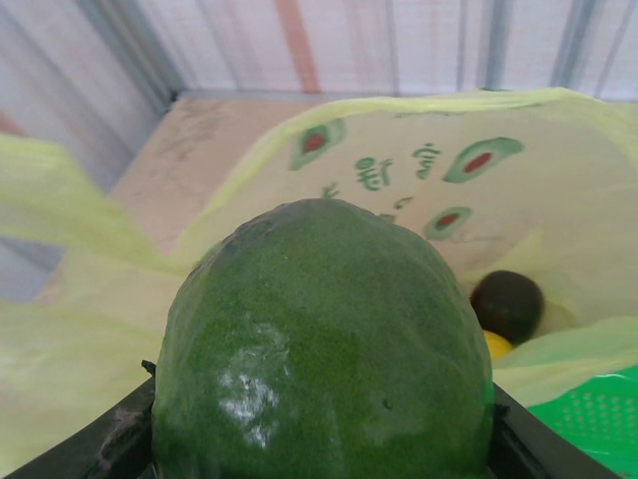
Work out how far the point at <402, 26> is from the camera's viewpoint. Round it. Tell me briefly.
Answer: Approximately 20 in.
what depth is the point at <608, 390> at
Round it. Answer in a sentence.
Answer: It's roughly 10 in from the lens.
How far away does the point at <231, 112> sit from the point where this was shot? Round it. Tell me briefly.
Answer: 25 in from the camera.
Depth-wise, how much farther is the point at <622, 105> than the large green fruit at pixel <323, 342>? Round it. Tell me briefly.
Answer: Approximately 17 in.
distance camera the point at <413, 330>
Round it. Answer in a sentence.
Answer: The depth is 3 in.
